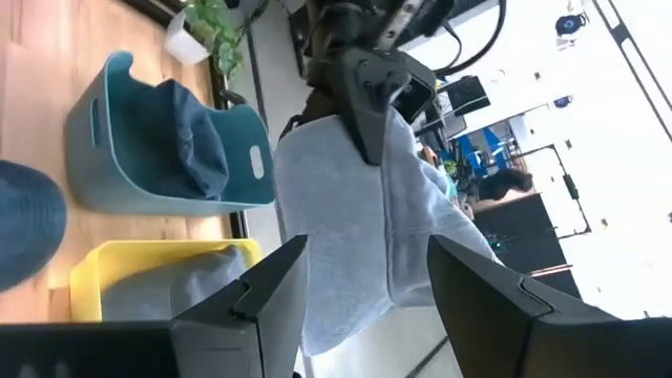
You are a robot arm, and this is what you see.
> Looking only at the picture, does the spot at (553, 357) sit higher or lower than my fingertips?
lower
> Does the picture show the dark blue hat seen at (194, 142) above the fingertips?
yes
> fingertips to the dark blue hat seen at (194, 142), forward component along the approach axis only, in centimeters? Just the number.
34.5
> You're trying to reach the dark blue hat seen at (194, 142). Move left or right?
left
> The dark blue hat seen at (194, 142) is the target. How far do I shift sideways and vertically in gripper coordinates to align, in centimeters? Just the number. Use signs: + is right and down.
-20.8, 4.3
